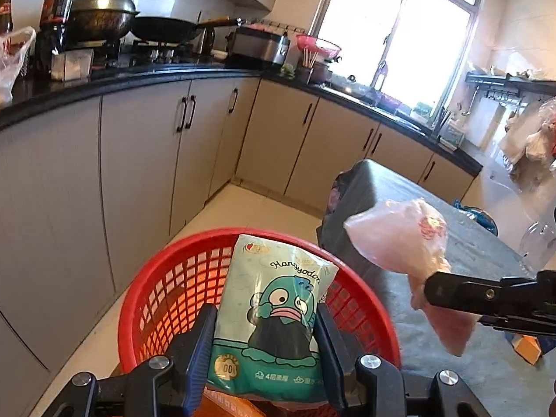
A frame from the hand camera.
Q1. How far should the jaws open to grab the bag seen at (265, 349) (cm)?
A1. 3.9 cm

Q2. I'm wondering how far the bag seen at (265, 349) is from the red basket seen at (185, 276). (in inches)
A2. 5.8 in

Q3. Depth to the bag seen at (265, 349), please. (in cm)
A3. 9.4 cm

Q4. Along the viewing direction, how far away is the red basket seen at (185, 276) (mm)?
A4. 223 mm

